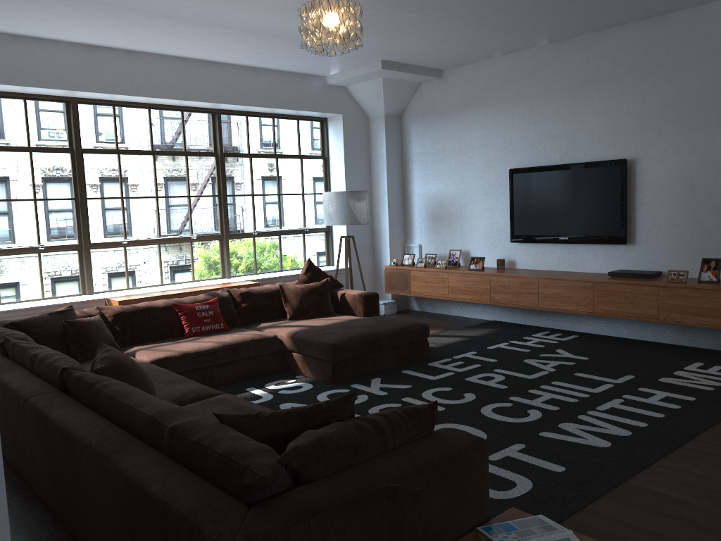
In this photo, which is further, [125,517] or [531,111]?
[531,111]

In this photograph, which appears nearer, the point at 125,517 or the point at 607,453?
the point at 125,517

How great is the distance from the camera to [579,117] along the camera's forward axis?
6.30 m

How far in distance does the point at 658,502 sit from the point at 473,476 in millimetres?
1221

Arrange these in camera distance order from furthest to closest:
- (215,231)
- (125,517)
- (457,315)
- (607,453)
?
(457,315) > (215,231) > (607,453) > (125,517)

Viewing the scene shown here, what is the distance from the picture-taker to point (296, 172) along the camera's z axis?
25.8ft

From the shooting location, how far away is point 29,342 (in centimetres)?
386

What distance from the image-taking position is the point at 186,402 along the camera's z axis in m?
3.53

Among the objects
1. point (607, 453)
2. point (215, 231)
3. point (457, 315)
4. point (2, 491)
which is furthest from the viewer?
point (457, 315)

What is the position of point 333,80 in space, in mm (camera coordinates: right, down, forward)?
(-327, -2292, 7544)

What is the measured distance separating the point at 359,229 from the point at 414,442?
6051mm

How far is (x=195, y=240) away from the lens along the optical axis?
698 centimetres

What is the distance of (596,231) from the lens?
6.20 meters

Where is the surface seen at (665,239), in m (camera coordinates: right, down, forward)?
(2.82, -0.29, 5.78)

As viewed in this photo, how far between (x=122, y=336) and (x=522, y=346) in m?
3.58

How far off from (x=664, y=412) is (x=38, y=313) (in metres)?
5.14

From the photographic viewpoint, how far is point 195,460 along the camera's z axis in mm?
2040

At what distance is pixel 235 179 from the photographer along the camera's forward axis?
287 inches

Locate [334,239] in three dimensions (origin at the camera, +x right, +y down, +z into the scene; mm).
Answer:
(-348, -413, 8224)

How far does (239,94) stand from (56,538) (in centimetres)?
518

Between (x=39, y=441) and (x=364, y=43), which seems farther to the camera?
(x=364, y=43)

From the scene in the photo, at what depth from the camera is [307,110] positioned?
24.6 ft

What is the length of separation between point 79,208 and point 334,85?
3373 millimetres
